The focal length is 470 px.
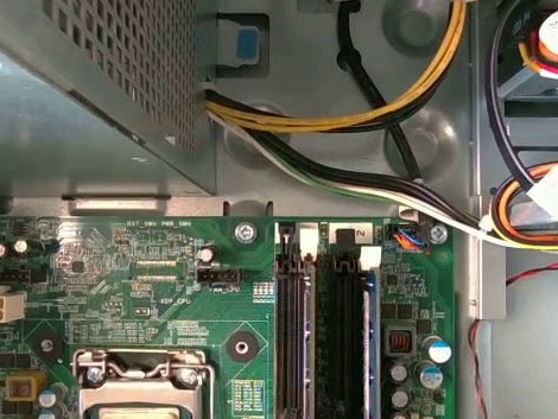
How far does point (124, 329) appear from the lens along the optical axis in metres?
0.177

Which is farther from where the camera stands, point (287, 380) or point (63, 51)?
point (287, 380)

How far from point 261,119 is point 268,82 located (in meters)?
0.038

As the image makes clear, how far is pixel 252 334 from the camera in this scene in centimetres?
17.5

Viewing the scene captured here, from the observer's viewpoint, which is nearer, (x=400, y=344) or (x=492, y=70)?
(x=492, y=70)

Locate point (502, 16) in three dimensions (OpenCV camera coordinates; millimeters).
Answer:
(59, -51, 127)

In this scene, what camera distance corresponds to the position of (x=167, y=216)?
18.3 centimetres

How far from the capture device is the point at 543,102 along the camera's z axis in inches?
7.27

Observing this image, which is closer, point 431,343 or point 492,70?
point 492,70

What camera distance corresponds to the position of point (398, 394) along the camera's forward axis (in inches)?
6.34

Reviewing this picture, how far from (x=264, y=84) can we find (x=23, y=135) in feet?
0.390

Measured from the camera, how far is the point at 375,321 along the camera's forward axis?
0.499ft

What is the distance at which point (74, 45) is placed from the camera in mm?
68

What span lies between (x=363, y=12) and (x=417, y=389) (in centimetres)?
14.9

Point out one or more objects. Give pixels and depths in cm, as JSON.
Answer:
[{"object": "motherboard", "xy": [141, 272], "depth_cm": 17.9}]

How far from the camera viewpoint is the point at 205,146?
0.171m

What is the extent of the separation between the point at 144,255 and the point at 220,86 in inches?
2.94

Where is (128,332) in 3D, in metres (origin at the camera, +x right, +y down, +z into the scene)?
(-0.057, 0.047, 0.177)
